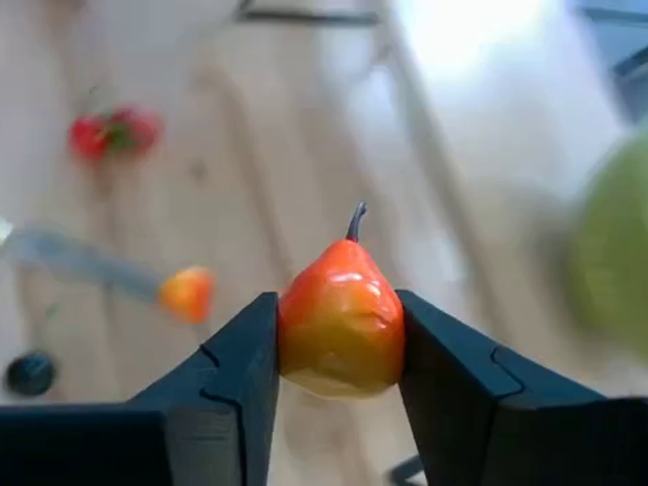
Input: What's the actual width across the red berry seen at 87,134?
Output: 0.9 inches.
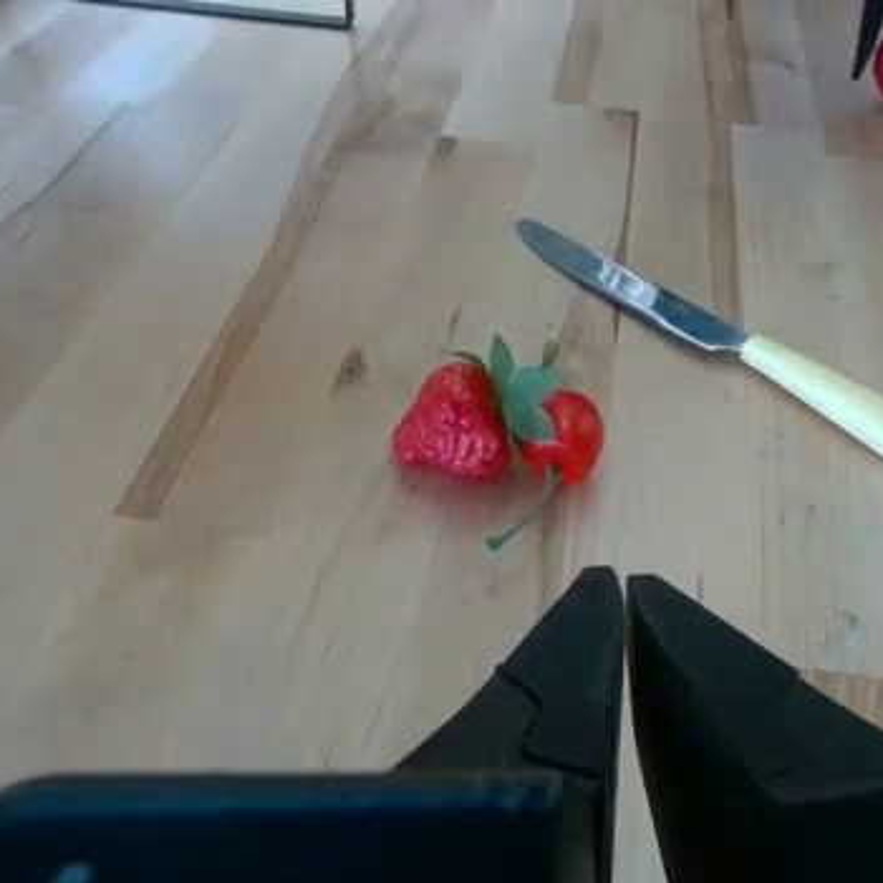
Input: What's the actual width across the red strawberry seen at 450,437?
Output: 1.1 inches.
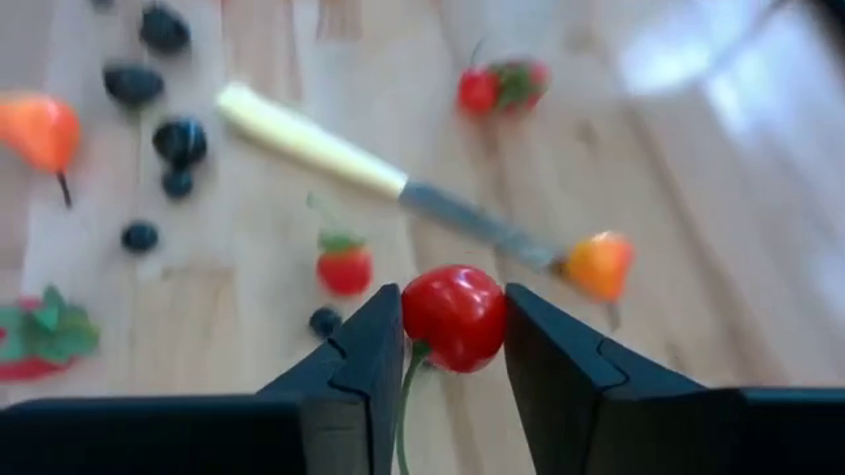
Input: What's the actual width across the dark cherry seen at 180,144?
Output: 0.9 inches.
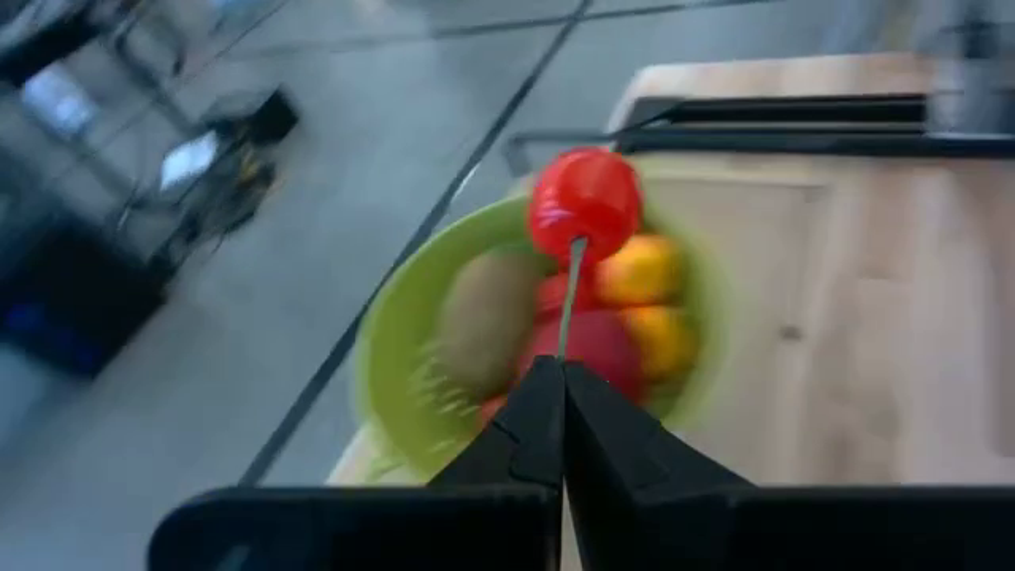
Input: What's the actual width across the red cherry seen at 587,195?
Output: 1.0 inches.
